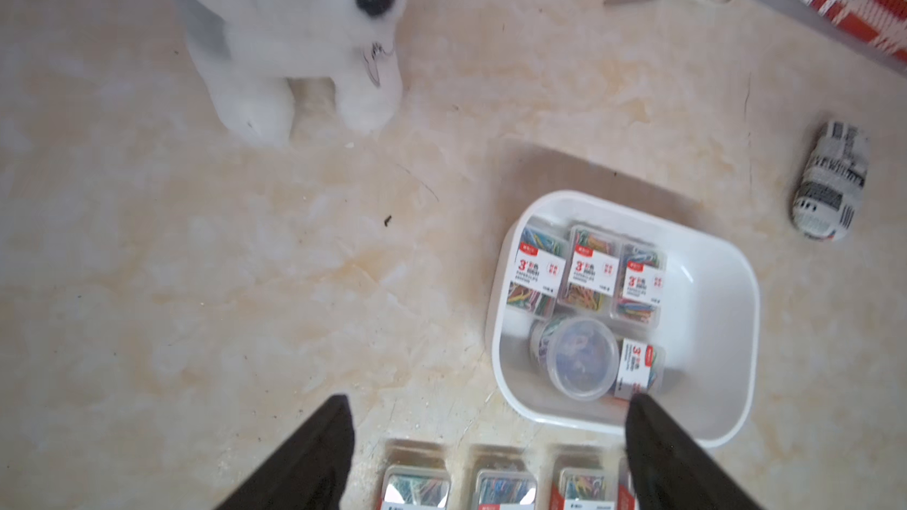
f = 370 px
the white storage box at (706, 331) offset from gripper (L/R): right: 22.2 centimeters
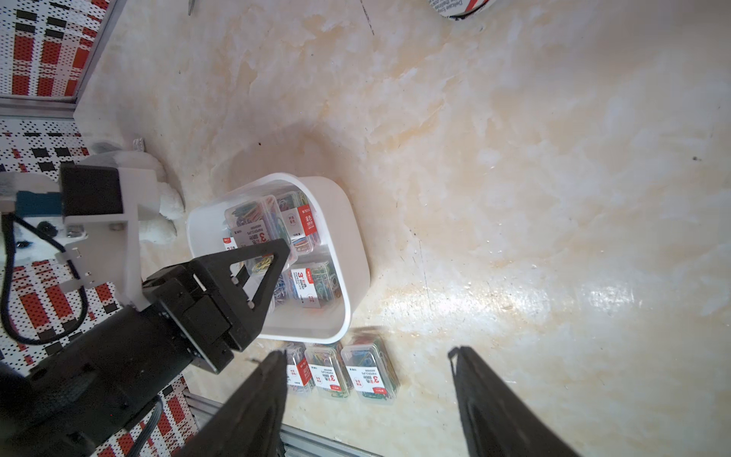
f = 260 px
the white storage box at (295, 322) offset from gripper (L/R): left: 8.8 centimeters
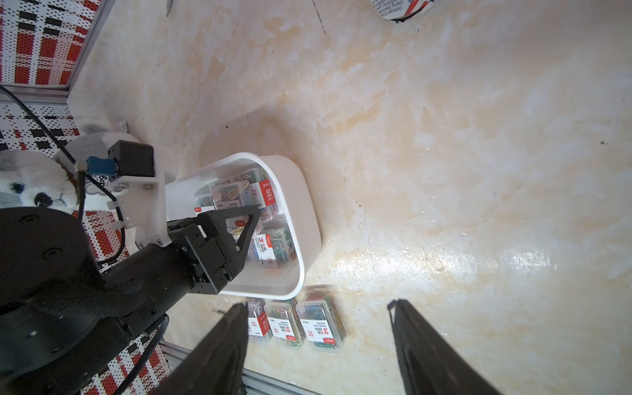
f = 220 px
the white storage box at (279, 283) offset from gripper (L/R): left: 5.0 centimeters
